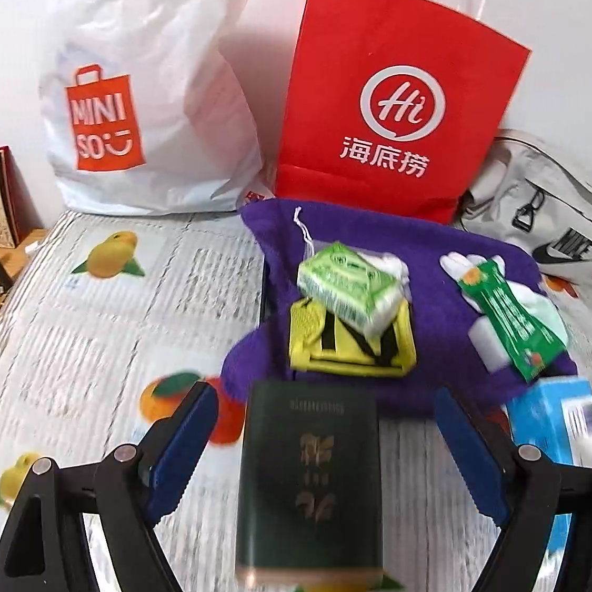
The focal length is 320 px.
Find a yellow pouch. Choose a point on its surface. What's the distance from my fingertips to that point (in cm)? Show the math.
Where the fingertips would meet: pixel (326, 384), depth ≈ 13.1 cm
Yellow pouch: pixel (351, 351), depth ≈ 25.1 cm
Ahead = object depth - fingertip depth = 25.1 - 13.1 = 12.0 cm
Right of the fingertips ≈ 1.9 cm
Down from the fingertips ≈ 0.5 cm
Total distance = √(ahead² + right² + down²) = √(12.0² + 1.9² + 0.5²) = 12.2 cm
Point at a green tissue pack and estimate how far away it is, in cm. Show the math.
Pixel: (349, 290)
Opposite edges: (311, 256), (395, 317)
Apparent size = √((395 - 311)² + (317 - 256)²) = 104 px
Actual size ≈ 8.1 cm
Depth = focal length × actual size / apparent size = 320 × 8.1 / 104 = 24.9 cm
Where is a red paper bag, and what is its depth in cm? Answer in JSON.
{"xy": [396, 103], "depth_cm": 27.4}
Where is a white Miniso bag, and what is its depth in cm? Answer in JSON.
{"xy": [143, 93], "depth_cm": 18.2}
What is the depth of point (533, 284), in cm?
35.6
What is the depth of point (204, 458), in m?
0.197
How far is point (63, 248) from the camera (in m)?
0.265
